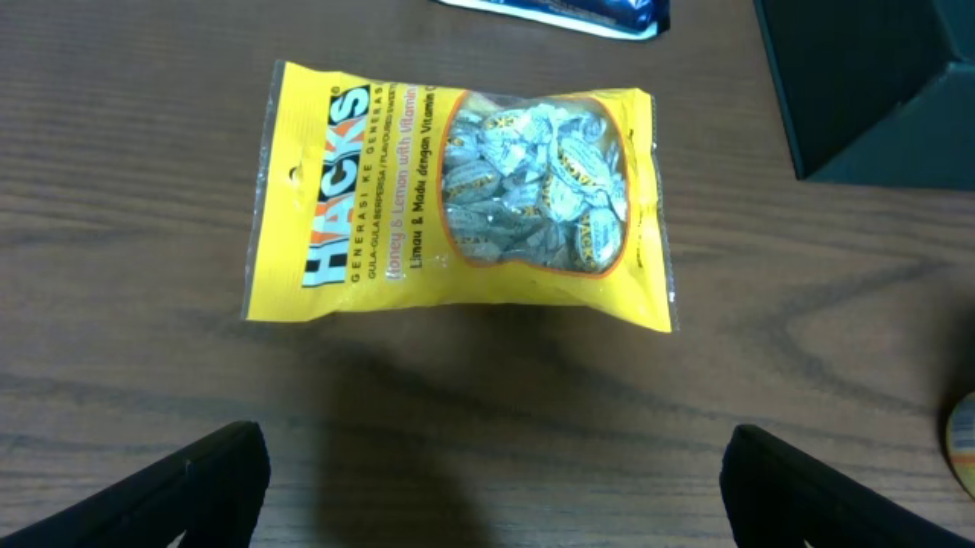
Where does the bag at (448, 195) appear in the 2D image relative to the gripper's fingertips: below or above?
In the 2D image, the bag at (448, 195) is above the gripper's fingertips.
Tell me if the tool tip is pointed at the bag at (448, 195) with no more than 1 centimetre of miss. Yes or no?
no
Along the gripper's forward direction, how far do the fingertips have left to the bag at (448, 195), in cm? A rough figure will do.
The bag at (448, 195): 11 centimetres.
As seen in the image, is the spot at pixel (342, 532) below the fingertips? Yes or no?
Yes.
